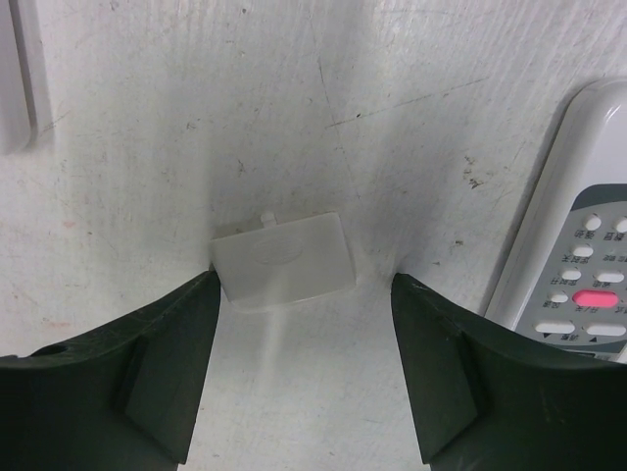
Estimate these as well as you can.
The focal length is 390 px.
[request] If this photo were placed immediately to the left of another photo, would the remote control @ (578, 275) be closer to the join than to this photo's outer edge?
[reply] yes
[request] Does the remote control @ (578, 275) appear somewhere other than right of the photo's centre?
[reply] no
